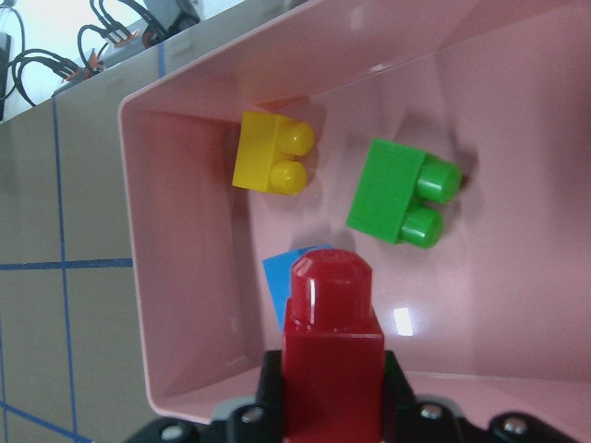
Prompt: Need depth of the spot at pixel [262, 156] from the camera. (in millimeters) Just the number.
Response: 343

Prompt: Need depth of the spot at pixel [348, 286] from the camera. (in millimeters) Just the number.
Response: 131

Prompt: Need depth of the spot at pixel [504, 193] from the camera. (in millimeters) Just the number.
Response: 270

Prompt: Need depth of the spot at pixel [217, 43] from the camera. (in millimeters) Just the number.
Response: 418

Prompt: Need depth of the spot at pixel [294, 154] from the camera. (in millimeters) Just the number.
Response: 347

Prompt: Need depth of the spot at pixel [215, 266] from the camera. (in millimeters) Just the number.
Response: 387

